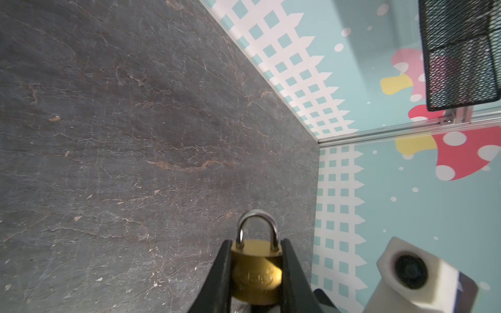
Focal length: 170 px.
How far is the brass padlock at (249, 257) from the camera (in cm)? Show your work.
Actual span: about 2.3 cm
Edges: (231, 257), (281, 257)
Span in pixels = 281 - 231 = 50 px
Depth = focal length * actual span / span in pixels = 170 * 2.3 / 50 = 7.8 cm
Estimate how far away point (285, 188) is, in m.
0.541
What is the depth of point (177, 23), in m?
0.333
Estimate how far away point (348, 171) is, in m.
0.709
